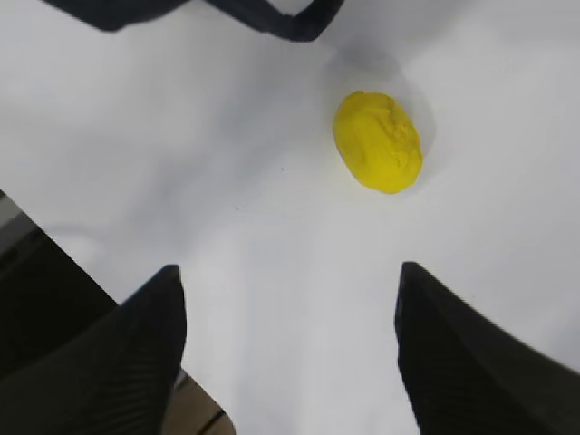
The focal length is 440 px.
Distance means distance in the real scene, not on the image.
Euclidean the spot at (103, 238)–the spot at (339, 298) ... 7 in
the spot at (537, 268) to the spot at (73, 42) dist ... 15 in
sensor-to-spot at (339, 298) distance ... 13 in
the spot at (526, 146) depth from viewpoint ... 13 in
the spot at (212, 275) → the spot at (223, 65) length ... 6 in
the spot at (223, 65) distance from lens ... 13 in
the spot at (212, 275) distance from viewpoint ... 14 in
